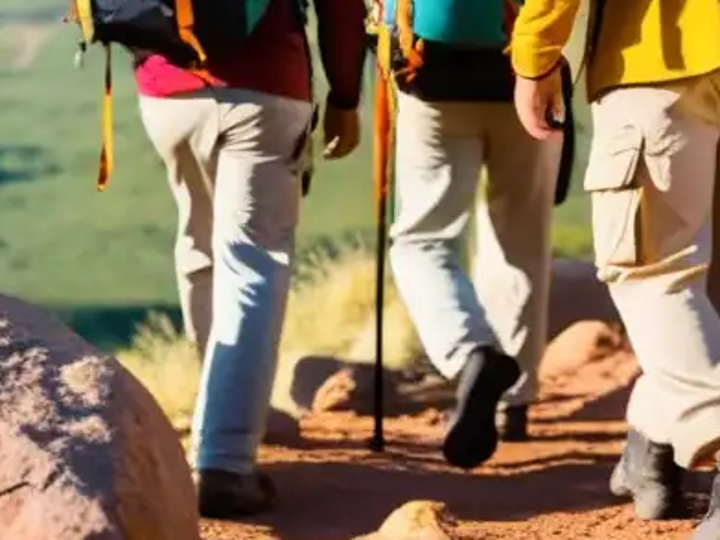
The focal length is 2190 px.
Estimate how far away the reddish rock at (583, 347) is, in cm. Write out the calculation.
Endpoints: (543, 369), (621, 332)
True size: about 32.0 cm
Size in pixels = sqrt((621 - 543)^2 + (369 - 332)^2) = 86 px
Distance = focal length * true size / size in pixels = 2190 * 32.0 / 86 = 814.9 cm
